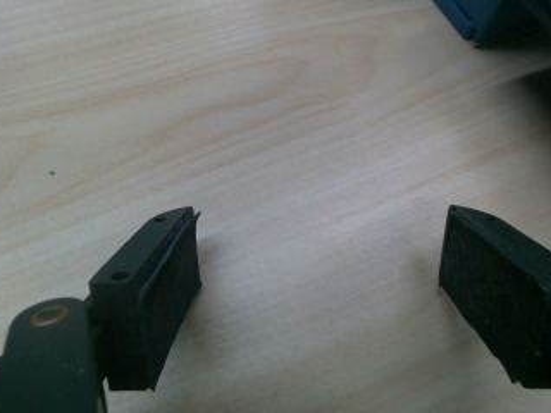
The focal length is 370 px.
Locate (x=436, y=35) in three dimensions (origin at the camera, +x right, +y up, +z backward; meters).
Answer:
(0.063, 0.068, -0.145)

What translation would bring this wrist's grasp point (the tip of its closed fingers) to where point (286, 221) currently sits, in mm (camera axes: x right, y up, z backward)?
(-10, 2, 0)

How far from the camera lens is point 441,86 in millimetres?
134

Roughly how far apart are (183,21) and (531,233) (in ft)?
0.471

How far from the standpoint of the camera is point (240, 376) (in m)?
0.095

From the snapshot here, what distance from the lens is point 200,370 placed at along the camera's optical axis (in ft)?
0.314

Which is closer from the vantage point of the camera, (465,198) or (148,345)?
(148,345)

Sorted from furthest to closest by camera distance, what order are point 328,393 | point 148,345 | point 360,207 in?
point 360,207, point 328,393, point 148,345

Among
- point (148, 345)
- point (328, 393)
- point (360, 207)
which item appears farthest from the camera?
point (360, 207)

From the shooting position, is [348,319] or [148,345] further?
[348,319]

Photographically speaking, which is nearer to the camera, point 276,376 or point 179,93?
point 276,376

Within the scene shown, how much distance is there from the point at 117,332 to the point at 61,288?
0.183 feet

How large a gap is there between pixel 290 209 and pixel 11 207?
8.4 cm

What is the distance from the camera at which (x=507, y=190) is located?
11.7cm

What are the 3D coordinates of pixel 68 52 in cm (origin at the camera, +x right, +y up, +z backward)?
(-7.6, 5.7, -13.8)

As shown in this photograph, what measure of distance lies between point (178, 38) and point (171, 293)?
0.108 metres

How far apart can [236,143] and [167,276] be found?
0.209ft

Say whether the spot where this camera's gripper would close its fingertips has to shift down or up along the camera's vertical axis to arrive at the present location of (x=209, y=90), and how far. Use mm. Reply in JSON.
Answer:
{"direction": "up", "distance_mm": 47}

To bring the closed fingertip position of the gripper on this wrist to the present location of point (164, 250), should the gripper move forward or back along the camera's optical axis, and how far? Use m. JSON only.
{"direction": "back", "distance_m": 0.042}

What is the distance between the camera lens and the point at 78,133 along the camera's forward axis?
0.124 m

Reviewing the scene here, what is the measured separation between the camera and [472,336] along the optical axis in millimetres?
100

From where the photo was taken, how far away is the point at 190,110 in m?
0.128

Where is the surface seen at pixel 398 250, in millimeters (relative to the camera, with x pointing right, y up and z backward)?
(36, -13, -109)

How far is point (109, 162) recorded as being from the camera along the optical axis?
11.9 cm

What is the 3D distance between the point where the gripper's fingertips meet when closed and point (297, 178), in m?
0.018

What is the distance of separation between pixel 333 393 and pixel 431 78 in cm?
11.2

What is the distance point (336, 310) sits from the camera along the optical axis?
0.102m
